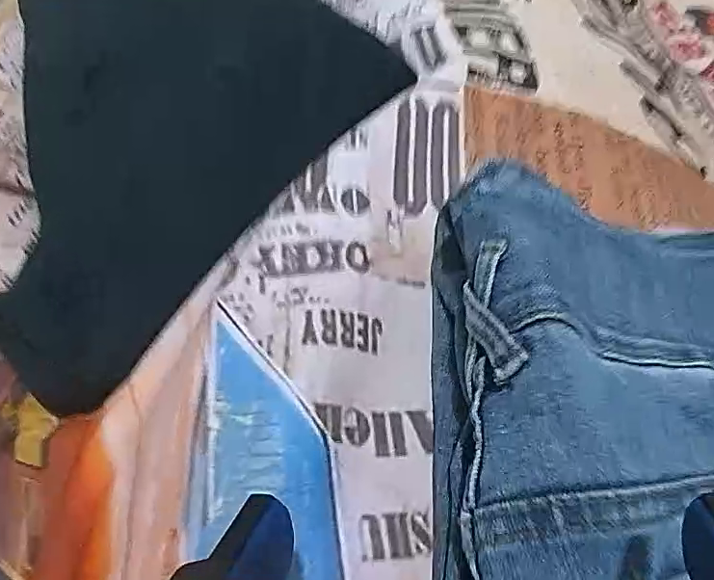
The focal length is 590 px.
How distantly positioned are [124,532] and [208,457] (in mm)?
49

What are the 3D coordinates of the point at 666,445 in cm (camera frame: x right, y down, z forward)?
(8.7, 4.4, 14.8)

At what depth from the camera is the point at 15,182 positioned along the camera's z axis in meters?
0.334

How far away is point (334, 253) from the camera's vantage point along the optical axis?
0.759ft

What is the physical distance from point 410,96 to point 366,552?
194 mm

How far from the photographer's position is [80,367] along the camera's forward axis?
0.267 m

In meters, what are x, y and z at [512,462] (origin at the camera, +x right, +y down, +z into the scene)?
(0.039, 0.044, 0.144)

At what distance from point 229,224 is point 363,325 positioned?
8.2 centimetres

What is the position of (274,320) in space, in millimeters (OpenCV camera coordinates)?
(-30, 10, 213)

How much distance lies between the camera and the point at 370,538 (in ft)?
0.539

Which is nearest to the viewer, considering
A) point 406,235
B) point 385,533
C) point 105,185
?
point 385,533

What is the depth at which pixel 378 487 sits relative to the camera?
0.577 ft

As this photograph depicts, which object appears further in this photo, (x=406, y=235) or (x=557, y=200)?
(x=406, y=235)

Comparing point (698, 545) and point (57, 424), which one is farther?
point (57, 424)

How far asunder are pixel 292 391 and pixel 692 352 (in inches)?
5.25

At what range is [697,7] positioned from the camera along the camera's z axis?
0.442 metres

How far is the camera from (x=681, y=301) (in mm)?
186

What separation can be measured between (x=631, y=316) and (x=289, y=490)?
12.0 cm

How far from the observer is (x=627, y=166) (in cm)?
28.1

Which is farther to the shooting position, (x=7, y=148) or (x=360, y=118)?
(x=7, y=148)

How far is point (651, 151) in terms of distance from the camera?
0.985 feet

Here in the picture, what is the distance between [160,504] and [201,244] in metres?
0.120

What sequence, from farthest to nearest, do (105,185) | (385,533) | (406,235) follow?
1. (105,185)
2. (406,235)
3. (385,533)
